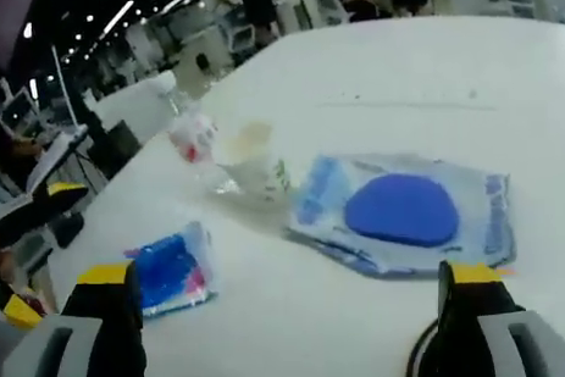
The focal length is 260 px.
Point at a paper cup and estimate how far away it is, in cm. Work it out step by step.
Pixel: (245, 156)
Endpoints: (239, 133), (264, 201)
Size in pixels = sqrt((264 - 239)^2 + (201 - 133)^2) = 72 px
Actual size: about 8.0 cm
Depth = focal length * actual size / size in pixels = 260 * 8.0 / 72 = 28.9 cm
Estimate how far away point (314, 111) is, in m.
0.43
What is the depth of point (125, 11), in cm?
382.5
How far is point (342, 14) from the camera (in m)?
2.03
